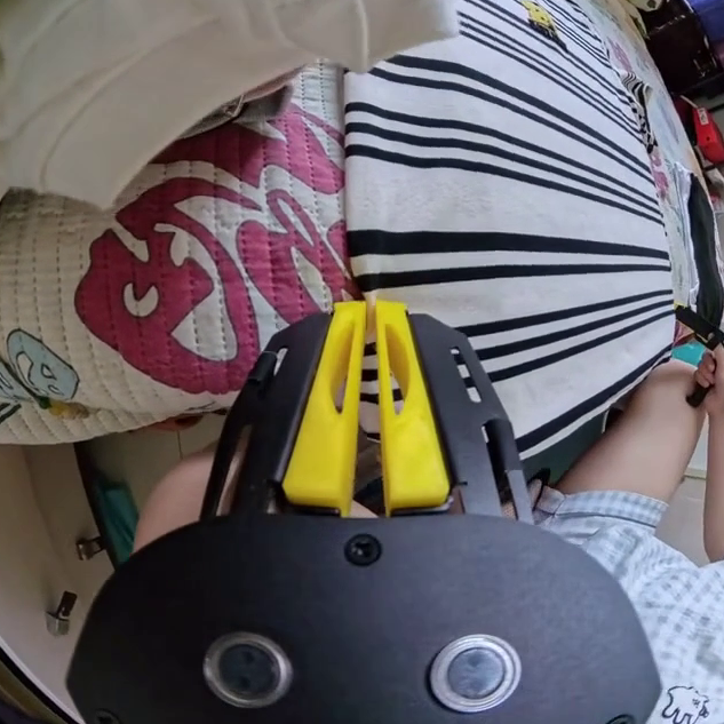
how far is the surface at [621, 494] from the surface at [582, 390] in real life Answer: ~33.0 cm
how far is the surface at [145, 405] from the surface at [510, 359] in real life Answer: ~27.2 cm
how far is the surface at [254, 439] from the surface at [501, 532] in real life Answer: ~5.7 cm
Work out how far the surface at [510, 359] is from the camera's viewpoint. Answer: Around 25.0 cm.
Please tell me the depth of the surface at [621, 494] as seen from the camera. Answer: About 43.2 cm.
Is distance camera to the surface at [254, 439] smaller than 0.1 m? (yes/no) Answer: Yes
